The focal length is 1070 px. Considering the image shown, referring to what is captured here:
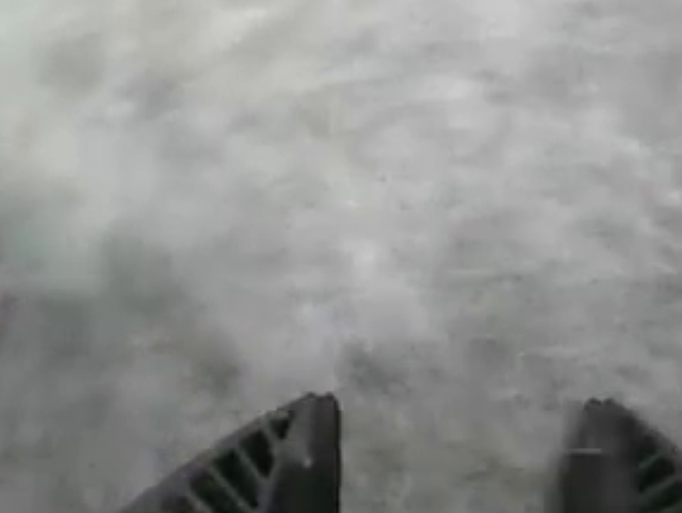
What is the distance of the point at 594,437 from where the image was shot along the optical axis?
0.390 ft

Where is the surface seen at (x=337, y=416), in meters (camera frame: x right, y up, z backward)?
(0.000, -0.019, -0.130)

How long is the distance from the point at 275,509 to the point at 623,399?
4.8cm

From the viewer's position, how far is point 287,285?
14.3cm

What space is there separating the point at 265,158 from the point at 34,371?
4.1 cm

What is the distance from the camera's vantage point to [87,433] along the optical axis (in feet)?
0.465

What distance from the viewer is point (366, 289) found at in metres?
0.141

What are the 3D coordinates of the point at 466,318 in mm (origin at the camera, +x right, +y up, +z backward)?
(16, -8, -138)

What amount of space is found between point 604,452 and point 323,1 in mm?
76

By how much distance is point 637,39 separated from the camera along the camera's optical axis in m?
0.145

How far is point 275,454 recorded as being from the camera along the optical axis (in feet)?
0.385

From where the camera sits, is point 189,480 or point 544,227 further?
point 544,227

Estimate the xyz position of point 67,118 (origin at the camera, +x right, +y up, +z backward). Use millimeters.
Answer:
(-38, 19, -153)

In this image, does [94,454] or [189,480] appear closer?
[189,480]

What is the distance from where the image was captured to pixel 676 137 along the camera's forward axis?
0.462 ft

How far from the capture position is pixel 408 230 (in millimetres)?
143

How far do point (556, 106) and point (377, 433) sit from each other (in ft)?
0.164

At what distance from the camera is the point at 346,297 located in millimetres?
141

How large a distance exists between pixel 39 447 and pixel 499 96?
0.076m

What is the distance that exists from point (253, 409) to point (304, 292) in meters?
0.016

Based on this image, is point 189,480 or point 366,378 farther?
point 366,378
